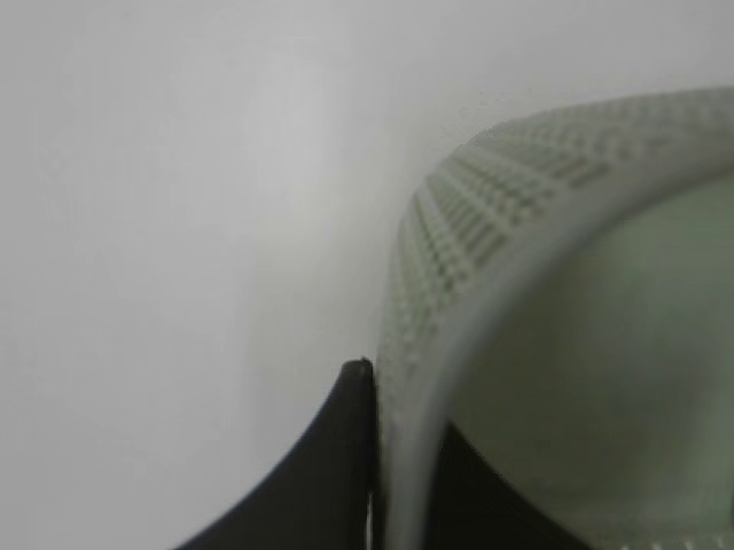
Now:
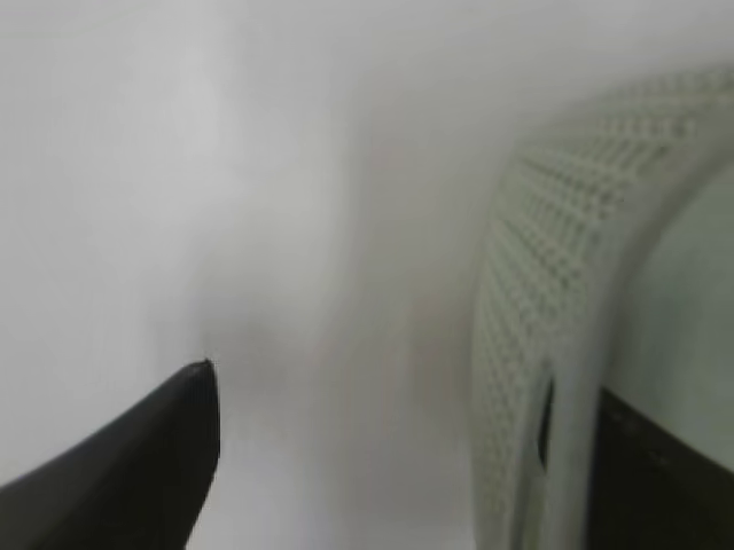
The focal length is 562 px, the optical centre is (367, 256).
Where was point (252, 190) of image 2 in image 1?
[385, 110]
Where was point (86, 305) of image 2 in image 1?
[263, 200]
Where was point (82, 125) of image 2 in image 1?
[271, 62]
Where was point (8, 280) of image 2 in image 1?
[211, 179]
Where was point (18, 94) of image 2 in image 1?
[231, 40]
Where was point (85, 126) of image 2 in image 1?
[273, 63]
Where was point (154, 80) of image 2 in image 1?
[321, 28]
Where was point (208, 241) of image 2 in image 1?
[351, 150]
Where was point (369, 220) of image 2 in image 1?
[472, 133]
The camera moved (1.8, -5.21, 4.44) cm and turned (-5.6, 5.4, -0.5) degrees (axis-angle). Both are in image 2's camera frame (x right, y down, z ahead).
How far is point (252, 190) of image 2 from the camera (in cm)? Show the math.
In image 1: (385, 110)
Lens distortion: small
Without the rotation = (385, 110) rotated by (5.6, -5.4, 0.5) degrees = (333, 49)
Parallax in y = 49 - 190 = -141 px
Pixels from centre = 49 - 256 = -207 px
Depth = (focal length * move down - pixels from centre * move ahead) / parallax = (562 * (-5.21) - (-207) * 4.44) / (-141) = (-2928.02 - (-919.08)) / (-141) = -2008.94 / (-141) = 14.2 cm
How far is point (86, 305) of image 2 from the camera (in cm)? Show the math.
In image 1: (263, 200)
Lens distortion: small
Without the rotation = (263, 200) rotated by (5.6, -5.4, 0.5) degrees = (206, 141)
Parallax in y = 141 - 305 = -164 px
Pixels from centre = 141 - 256 = -115 px
Depth = (focal length * move down - pixels from centre * move ahead) / parallax = (562 * (-5.21) - (-115) * 4.44) / (-164) = (-2928.02 - (-510.6)) / (-164) = -2417.42 / (-164) = 14.7 cm
